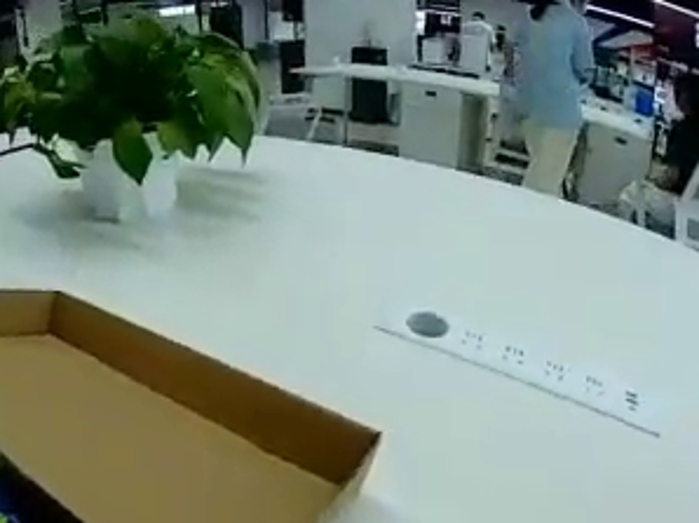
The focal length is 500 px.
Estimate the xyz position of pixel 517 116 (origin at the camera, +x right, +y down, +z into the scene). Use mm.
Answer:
(953, -810, 2551)

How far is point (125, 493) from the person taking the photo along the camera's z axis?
7.25 inches

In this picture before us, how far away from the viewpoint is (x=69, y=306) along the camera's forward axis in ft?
1.180

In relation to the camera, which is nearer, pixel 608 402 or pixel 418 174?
pixel 608 402

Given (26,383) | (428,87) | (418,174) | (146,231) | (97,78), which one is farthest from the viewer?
(428,87)

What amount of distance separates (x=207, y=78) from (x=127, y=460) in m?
0.491

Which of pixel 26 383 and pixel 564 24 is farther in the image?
pixel 564 24

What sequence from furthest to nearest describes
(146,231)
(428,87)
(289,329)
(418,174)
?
(428,87) > (418,174) > (146,231) > (289,329)

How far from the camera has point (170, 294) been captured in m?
0.476

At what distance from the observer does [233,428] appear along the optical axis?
11.77 inches

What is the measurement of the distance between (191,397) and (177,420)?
0.027m

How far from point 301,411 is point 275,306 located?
19.5 cm

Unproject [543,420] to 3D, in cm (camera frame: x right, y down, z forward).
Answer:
(16.1, 11.6, 36.1)

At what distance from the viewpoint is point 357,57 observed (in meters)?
5.103

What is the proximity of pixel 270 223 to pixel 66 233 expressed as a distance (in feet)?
0.946

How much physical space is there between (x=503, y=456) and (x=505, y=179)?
2833mm

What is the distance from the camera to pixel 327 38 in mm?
5400

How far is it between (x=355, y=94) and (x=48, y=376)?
4759mm

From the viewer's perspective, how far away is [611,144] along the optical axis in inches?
99.24

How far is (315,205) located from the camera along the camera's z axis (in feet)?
2.388

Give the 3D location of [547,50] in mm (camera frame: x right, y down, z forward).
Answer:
(1072, -1092, 2245)

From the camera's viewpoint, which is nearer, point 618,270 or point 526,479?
point 526,479

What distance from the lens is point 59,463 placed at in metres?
0.186
